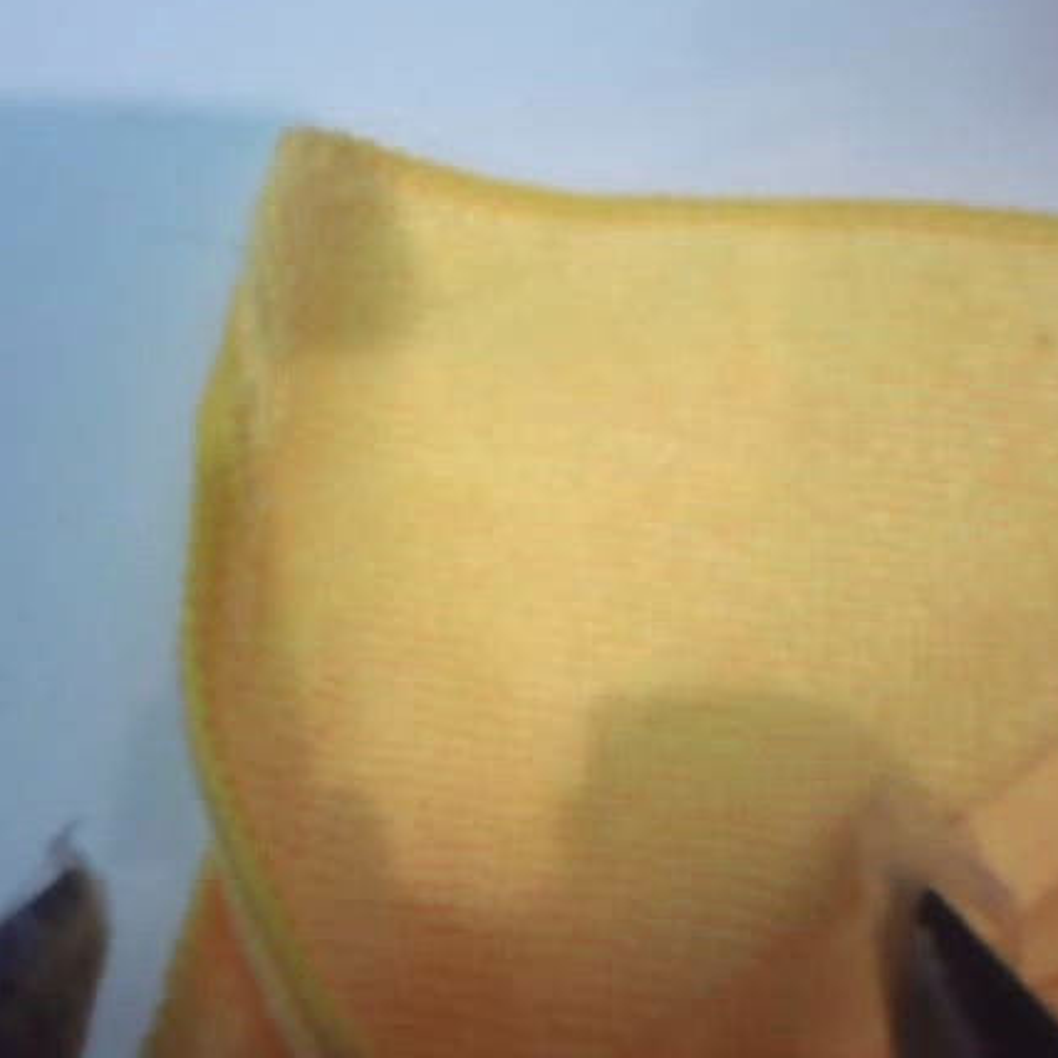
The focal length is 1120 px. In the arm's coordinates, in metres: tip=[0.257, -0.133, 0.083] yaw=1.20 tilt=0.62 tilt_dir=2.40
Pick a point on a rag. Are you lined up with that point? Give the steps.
Rag: at (774, 563)
Going straight down, the gripper lands at: (442, 830)
Error right in the image ≈ 0.038 m
Error up in the image ≈ 0.030 m
Image right, in the arm's axes = (cos(yaw), sin(yaw)) = (cos(1.20), sin(1.20)) = (0.362, 0.932)
Image up, in the arm's axes = (-sin(yaw), cos(yaw)) = (-0.932, 0.362)
Move = error right × image right + error up × image up = 0.038 × (0.362, 0.932) + 0.030 × (-0.932, 0.362) = (-0.014, 0.046) m
Target = tip + move = (0.257, -0.133) + (-0.014, 0.046) = (0.243, -0.087) m
Distance to move = √((-0.014)² + 0.046²) = 0.048 m
Lined up (within 0.02 m)? 0.048 ≥ 0.02, so no
